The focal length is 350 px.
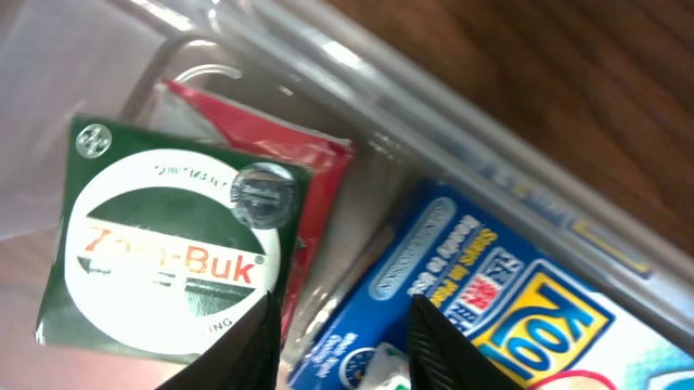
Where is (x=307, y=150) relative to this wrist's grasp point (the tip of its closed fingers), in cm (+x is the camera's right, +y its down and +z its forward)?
(-1.2, -5.0, 2.6)

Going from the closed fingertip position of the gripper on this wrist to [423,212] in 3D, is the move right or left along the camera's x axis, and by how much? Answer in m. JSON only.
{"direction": "right", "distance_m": 0.030}

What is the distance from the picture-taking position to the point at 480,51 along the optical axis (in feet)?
0.501

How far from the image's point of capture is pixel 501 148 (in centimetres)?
15.9

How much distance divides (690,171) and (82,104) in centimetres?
27.7

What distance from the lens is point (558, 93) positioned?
15.6 centimetres

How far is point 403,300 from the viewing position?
0.138m

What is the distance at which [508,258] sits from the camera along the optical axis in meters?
0.136

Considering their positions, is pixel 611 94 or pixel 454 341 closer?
pixel 454 341

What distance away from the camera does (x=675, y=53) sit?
0.153 metres

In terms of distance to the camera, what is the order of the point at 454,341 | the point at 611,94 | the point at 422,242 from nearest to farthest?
the point at 454,341 < the point at 422,242 < the point at 611,94

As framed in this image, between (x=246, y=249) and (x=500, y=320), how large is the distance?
0.335ft

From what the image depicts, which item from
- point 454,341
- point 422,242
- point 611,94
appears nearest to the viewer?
point 454,341

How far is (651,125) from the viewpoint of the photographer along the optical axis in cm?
15.8

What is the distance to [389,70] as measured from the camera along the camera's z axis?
0.503 ft

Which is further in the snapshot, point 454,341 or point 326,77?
point 326,77

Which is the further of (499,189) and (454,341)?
(499,189)

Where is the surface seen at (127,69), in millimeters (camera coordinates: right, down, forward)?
(-94, -54, 152)

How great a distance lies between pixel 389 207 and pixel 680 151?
0.445ft

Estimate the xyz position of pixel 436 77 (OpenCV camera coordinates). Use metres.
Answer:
(0.041, -0.051, 0.154)

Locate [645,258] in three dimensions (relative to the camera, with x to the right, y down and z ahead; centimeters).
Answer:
(14.4, 3.1, 16.7)

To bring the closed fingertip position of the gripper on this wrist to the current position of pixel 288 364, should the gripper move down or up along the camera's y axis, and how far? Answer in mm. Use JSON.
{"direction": "down", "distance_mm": 46}

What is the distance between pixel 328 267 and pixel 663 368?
0.473 ft

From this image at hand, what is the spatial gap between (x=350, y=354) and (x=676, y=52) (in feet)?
0.630

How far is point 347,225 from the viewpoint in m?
0.163

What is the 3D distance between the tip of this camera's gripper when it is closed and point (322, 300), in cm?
7.4

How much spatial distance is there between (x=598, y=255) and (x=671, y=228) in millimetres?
37
